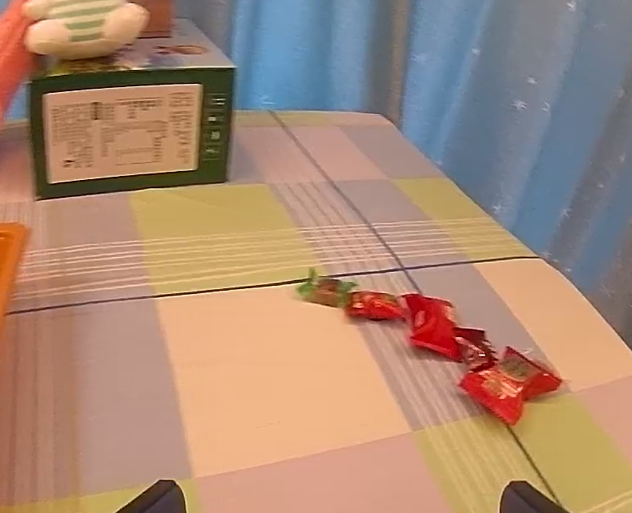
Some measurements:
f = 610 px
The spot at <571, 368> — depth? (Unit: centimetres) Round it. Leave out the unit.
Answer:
47
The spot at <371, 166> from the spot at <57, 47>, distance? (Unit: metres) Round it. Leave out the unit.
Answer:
0.39
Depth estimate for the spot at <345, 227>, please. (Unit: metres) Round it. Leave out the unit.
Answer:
0.60
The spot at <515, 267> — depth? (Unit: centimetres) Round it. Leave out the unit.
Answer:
59
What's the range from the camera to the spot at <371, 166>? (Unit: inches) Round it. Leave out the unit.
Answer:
29
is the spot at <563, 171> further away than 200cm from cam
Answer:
no
